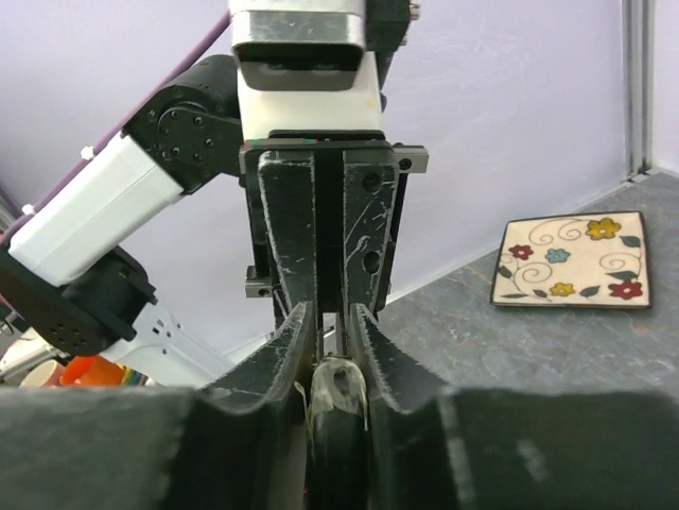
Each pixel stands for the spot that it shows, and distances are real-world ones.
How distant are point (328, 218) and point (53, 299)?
299mm

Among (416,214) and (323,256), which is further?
(416,214)

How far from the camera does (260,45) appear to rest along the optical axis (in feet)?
0.444

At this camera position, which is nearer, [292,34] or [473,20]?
[292,34]

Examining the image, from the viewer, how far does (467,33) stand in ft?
2.070

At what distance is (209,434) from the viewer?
0.037 meters

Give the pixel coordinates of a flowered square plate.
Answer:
(570,262)

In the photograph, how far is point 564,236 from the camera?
27.72 inches

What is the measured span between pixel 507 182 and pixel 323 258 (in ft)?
2.301

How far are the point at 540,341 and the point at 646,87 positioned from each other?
1.624ft

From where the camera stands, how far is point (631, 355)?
0.522m

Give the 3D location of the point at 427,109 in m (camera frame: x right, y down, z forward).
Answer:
(0.147, -0.240, 0.680)

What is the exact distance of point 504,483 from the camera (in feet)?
0.098

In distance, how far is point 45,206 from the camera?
0.325 metres

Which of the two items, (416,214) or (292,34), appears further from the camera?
(416,214)

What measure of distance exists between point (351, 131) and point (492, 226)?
71.2 centimetres

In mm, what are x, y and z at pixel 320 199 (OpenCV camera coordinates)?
(-7, -23, 168)

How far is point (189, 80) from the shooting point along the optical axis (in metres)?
0.236
